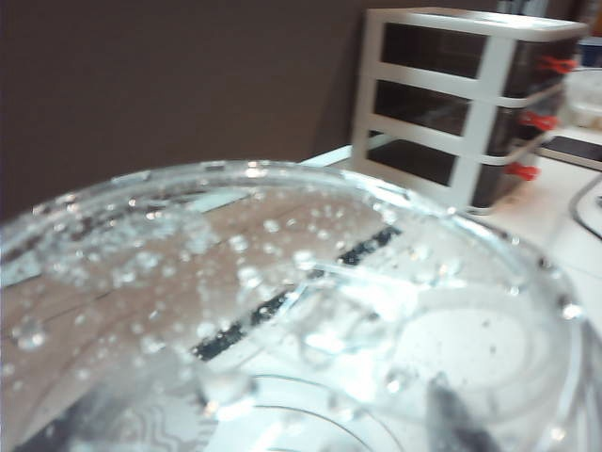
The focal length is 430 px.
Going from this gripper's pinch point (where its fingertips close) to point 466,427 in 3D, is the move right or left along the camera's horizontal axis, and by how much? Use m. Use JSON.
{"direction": "right", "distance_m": 0.084}

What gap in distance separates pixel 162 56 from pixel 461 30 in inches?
9.31

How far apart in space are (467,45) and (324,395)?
0.295 m

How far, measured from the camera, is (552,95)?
0.393 m

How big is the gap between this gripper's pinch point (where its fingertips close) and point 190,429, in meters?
0.125

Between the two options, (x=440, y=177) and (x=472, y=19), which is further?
(x=440, y=177)

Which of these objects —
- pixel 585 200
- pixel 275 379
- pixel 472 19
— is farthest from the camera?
pixel 585 200

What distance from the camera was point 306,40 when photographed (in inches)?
14.36

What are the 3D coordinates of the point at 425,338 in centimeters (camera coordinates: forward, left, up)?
(25.6, -7.0, -6.7)

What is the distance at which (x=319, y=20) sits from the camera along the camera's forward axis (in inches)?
14.38

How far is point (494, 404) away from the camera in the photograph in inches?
8.56

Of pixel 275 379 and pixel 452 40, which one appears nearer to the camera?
pixel 275 379

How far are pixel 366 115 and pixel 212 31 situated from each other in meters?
0.189

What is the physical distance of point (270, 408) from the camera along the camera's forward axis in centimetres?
21.0

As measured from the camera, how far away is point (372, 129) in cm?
43.9

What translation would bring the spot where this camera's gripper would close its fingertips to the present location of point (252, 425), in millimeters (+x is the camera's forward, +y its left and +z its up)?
(106, 17, -55)

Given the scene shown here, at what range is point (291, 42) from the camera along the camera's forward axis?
1.159 feet

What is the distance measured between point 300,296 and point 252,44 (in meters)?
0.193

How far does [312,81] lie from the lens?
391 millimetres

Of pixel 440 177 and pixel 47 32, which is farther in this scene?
pixel 440 177

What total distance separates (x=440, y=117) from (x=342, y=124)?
0.104 m

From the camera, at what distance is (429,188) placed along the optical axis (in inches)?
16.37

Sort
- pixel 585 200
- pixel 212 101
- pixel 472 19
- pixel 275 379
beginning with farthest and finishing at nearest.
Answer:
pixel 585 200 → pixel 472 19 → pixel 212 101 → pixel 275 379

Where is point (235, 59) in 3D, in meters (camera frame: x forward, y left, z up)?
(0.322, 0.055, 0.126)

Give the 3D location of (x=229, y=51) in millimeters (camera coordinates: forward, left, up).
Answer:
(315, 58, 129)

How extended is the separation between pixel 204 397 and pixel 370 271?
14.8 centimetres

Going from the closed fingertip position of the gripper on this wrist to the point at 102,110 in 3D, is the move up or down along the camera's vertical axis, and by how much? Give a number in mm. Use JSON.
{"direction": "up", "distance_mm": 110}
